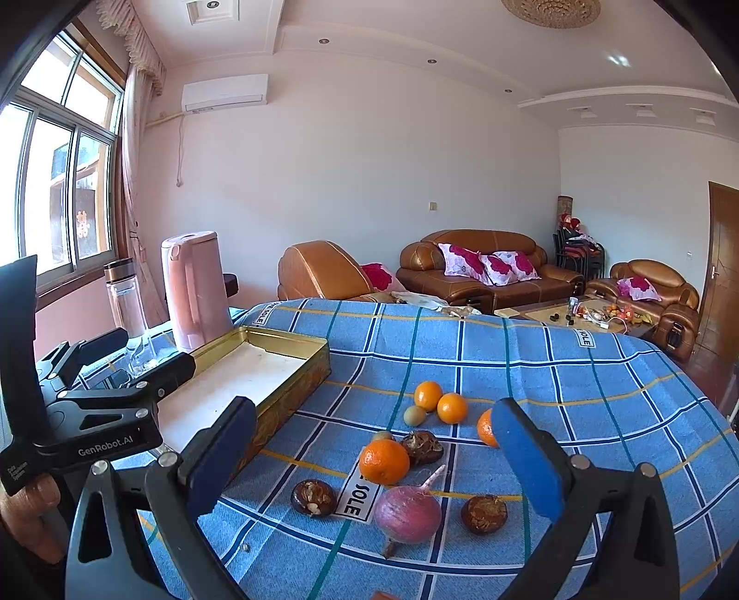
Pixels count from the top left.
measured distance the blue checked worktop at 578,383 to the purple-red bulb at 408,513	1 ft
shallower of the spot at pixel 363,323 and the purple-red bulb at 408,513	The purple-red bulb at 408,513
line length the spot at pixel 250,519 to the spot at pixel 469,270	8 ft
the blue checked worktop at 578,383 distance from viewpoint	1 ft
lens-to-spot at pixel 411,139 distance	8 ft
